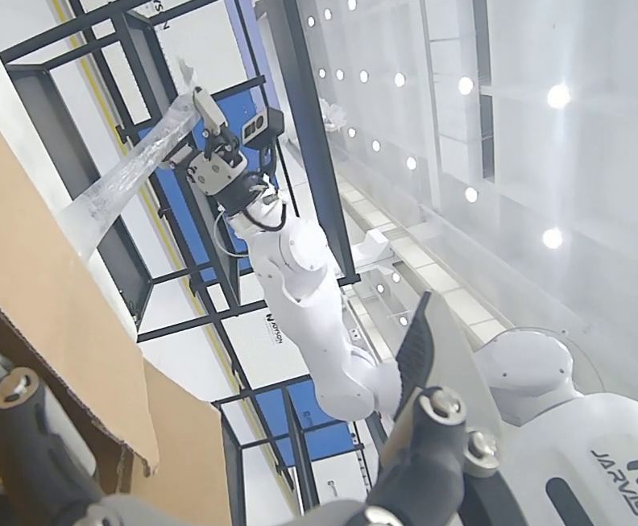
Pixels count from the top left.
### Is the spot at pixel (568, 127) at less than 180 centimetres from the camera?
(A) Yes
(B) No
(B)

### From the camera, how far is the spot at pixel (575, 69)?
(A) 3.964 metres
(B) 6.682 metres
(A)

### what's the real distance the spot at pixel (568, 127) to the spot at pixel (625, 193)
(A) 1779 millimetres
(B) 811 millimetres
(B)

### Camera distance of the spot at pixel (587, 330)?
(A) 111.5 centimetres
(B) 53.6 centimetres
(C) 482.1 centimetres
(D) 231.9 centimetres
(C)

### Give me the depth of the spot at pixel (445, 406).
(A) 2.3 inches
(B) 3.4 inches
(B)

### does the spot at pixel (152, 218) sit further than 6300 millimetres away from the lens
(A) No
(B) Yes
(A)

